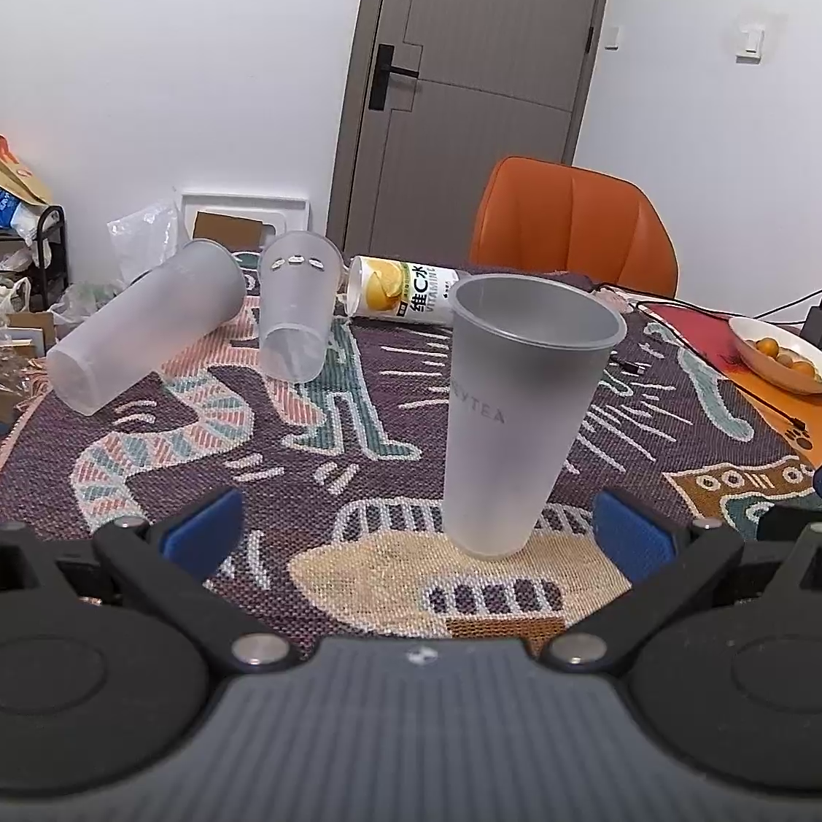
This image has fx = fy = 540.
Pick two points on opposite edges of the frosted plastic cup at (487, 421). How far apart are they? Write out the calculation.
Actual span ≈ 14.0 cm
Endpoints: (442, 517), (554, 280)
Span in the image = √((554 − 442)² + (517 − 280)²) = 262 px
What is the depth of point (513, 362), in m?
0.22
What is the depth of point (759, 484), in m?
0.39
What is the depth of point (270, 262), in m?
0.47
